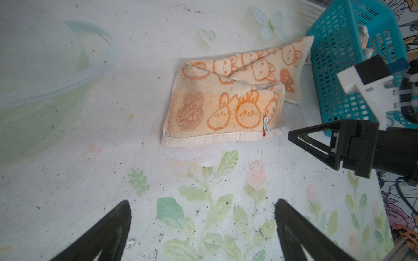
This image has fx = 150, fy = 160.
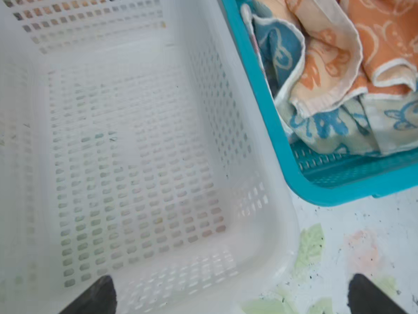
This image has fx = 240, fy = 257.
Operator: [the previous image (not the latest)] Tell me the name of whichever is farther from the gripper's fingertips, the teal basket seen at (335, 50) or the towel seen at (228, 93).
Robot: the teal basket
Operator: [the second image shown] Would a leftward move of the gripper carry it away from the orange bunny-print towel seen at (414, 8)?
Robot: yep
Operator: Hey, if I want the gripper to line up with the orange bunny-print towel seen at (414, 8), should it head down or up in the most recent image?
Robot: up
